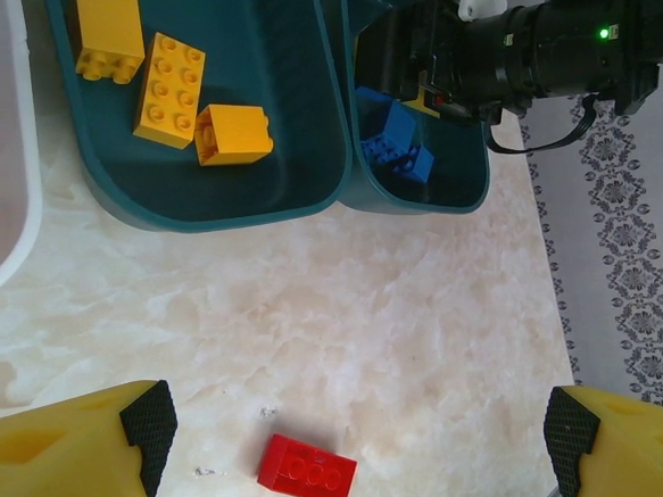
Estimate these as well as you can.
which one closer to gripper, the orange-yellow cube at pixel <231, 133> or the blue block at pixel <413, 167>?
It would be the orange-yellow cube.
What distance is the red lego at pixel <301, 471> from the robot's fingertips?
My estimate: 0.233 m.
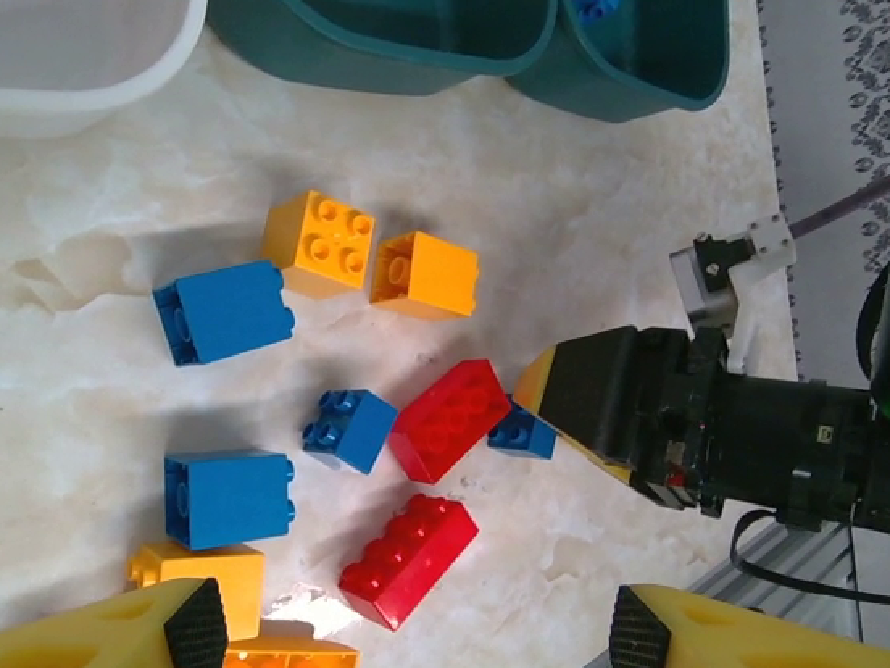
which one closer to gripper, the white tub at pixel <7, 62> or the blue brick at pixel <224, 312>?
It would be the blue brick.
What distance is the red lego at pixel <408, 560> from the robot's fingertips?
My estimate: 0.195 m.
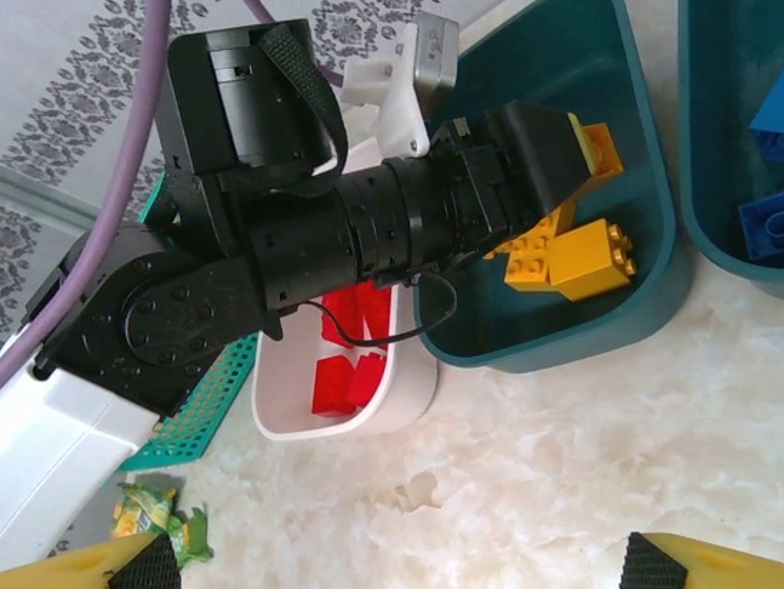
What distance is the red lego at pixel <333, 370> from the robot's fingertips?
My estimate: 0.384 m.
